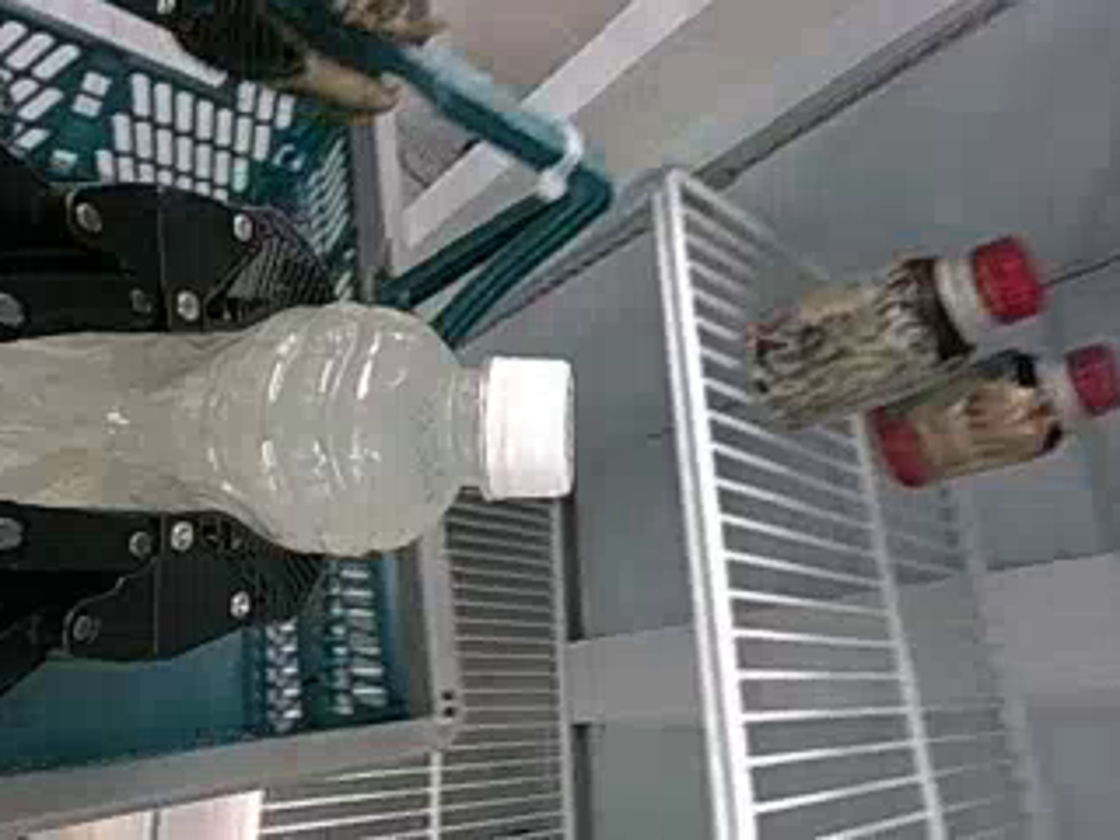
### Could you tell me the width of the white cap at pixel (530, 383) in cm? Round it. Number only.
2

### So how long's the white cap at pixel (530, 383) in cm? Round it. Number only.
3

